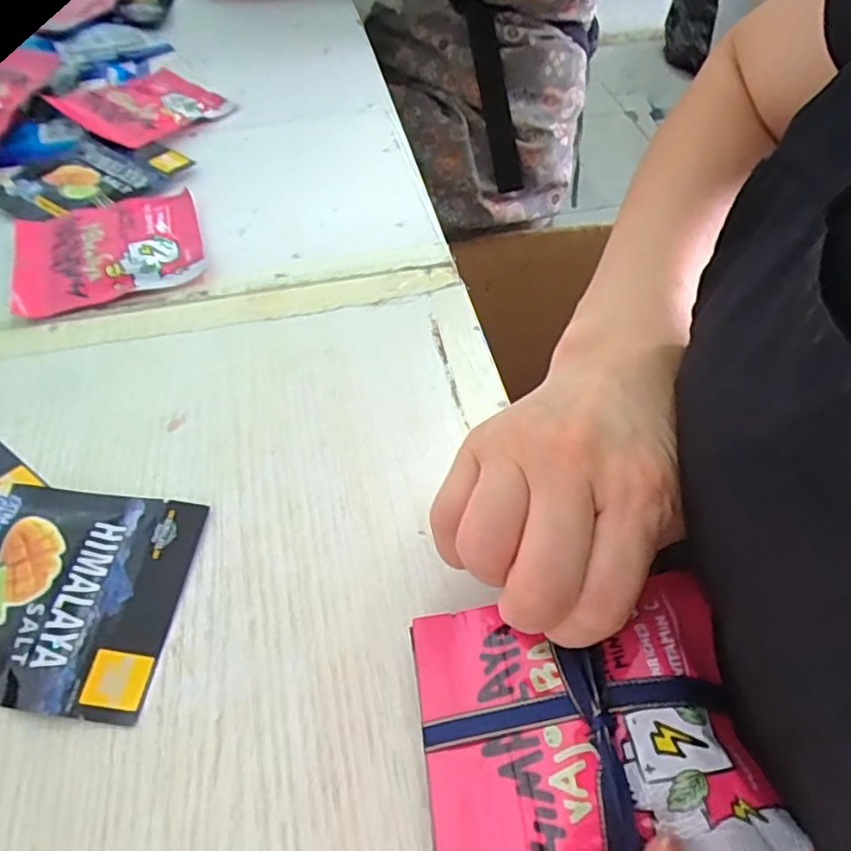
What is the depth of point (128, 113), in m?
0.477
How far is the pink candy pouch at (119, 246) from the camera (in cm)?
38.2
